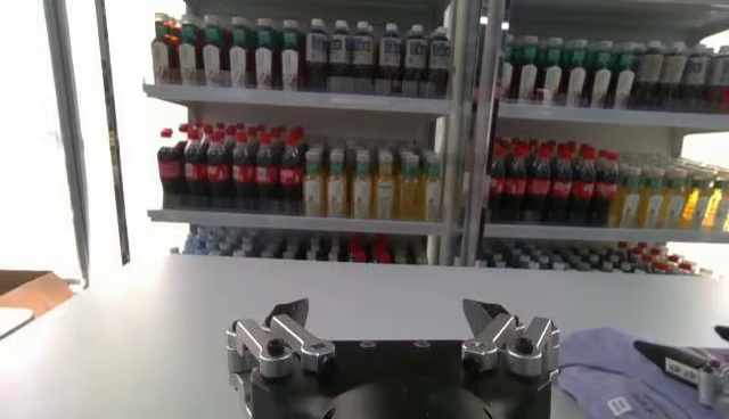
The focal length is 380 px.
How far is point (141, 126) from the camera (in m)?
1.700
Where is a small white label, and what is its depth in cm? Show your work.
Pixel: (239, 74)
Opposite edges: (238, 47), (238, 87)
Apparent size = 87 - 47 = 40 px
Actual size ~ 10.7 cm
Depth = focal length * actual size / apparent size = 380 * 10.7 / 40 = 101.6 cm
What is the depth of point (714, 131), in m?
1.330
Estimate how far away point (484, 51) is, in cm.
93.7
